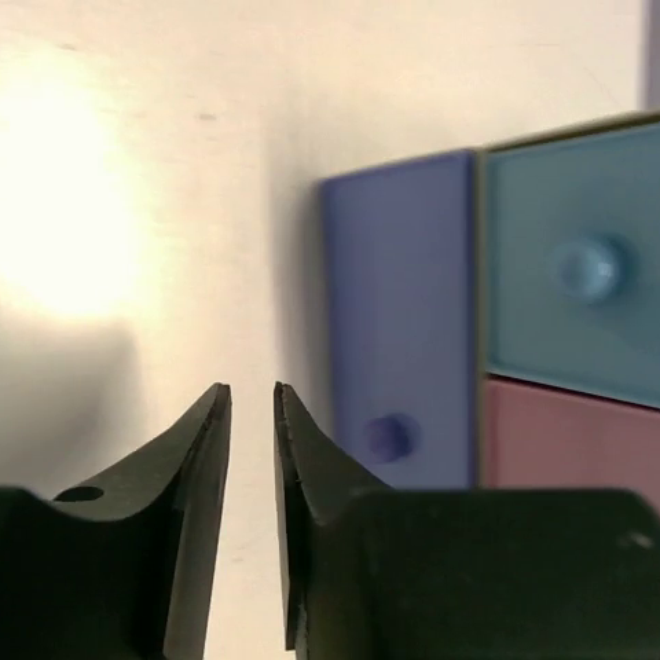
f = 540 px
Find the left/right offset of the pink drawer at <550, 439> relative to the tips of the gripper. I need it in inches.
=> right: 3.4in
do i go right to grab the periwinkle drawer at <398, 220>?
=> yes
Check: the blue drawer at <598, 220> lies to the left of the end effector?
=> no
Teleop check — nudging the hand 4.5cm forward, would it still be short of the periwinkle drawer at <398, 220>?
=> yes
